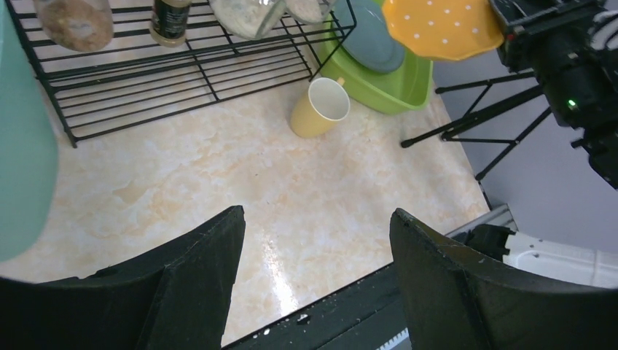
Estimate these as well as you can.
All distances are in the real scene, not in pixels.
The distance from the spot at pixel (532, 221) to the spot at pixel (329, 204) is 23.1 inches.
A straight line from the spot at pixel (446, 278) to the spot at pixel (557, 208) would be 34.3 inches long.
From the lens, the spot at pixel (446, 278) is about 3.3 inches away.
